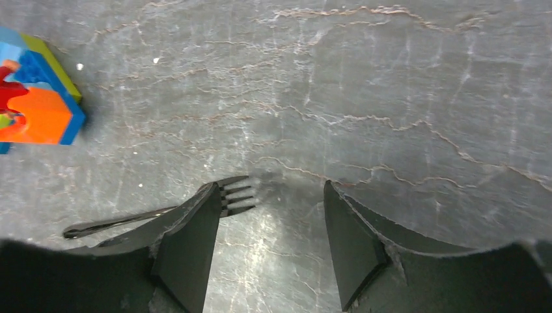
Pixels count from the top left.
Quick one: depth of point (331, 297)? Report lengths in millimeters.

That's 151 mm.

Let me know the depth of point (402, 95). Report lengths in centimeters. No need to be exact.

The depth is 14 cm.

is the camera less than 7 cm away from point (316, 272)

nope

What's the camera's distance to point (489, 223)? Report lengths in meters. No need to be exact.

Maybe 0.12 m.

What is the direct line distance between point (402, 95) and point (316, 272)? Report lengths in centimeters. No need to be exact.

Roughly 10 cm.

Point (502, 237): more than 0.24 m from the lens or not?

nope

